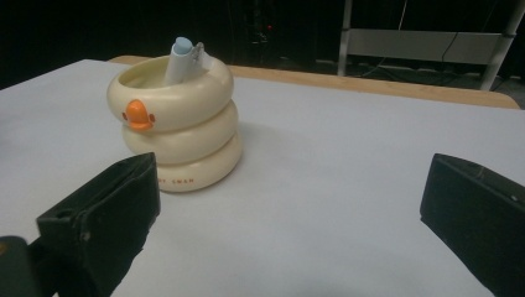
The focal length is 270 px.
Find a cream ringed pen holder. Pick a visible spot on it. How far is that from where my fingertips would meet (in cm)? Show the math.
Where the fingertips would meet: at (283, 164), depth ≈ 11.2 cm
Cream ringed pen holder: at (180, 118), depth ≈ 19.6 cm
Forward = object depth − fingertip depth = 19.6 − 11.2 = 8.4 cm
Right of the fingertips ≈ -6.9 cm
Down from the fingertips ≈ -2.8 cm
Total distance = √(forward² + right² + down²) = √(8.4² + (-6.9)² + (-2.8)²) = 11.2 cm
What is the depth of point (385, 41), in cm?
150.1
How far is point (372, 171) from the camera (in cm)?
25.0
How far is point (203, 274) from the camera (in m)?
0.18
